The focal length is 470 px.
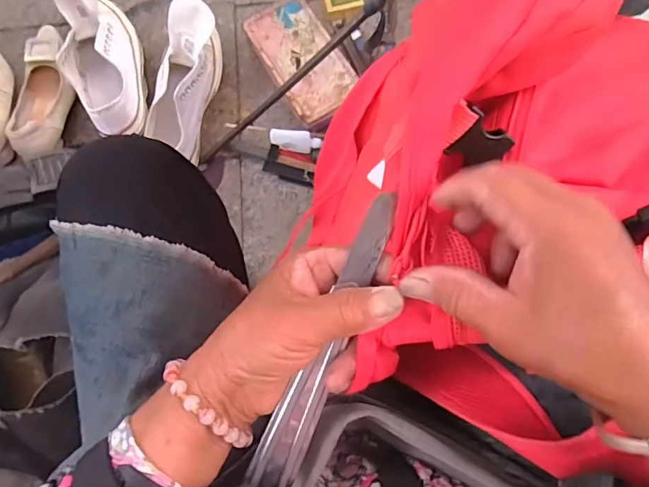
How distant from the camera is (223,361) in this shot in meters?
0.248

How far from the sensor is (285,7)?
0.781m

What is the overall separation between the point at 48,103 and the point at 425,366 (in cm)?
76.9

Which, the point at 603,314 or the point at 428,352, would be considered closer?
the point at 603,314

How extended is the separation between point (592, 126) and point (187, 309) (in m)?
0.293

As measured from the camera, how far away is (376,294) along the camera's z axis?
0.240 meters

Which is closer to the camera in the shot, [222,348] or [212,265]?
[222,348]

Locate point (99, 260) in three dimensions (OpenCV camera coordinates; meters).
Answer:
(-0.158, 0.012, 0.339)

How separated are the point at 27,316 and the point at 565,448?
56.0cm

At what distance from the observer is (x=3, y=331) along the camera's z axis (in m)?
0.522

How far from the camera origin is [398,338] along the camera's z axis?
25.3 centimetres

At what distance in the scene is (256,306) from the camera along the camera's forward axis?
0.249 m

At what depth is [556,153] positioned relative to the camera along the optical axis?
277mm

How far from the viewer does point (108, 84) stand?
2.499 ft

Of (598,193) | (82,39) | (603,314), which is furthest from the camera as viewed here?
(82,39)

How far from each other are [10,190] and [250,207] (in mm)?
329

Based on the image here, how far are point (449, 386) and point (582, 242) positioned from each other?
0.160m

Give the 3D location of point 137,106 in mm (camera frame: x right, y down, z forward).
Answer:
(-282, -209, 723)

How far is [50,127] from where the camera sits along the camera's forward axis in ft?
2.474

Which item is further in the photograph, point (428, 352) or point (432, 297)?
point (428, 352)

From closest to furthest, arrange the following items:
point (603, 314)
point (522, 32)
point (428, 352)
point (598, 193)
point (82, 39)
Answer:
point (603, 314), point (522, 32), point (598, 193), point (428, 352), point (82, 39)

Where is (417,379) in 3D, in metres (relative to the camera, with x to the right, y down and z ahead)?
(0.063, 0.091, 0.320)

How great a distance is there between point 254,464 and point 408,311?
12.5 centimetres
